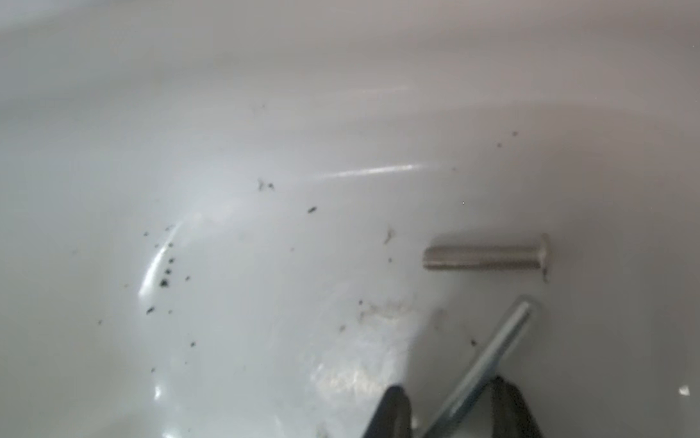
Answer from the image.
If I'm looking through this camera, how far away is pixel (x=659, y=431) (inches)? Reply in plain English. The camera sees pixel (x=659, y=431) at a depth of 3.2 in.
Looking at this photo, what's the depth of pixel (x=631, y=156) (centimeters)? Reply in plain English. The estimated depth of pixel (x=631, y=156) from the camera is 7.4 cm.
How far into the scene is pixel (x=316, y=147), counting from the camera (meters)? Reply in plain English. The estimated depth of pixel (x=316, y=147) from the camera is 0.099 m.
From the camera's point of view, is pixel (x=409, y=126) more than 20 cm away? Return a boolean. False
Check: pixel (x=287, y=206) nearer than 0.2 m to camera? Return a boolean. True
